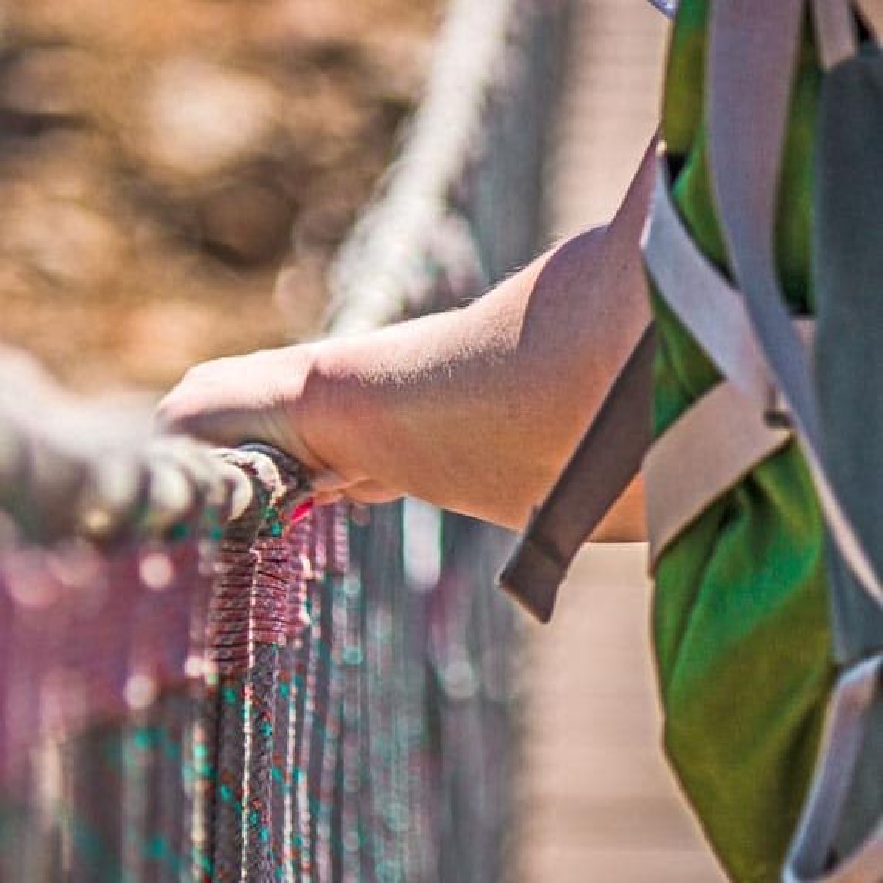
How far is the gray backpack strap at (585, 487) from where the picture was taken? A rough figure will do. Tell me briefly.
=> The depth is 1.9 m.
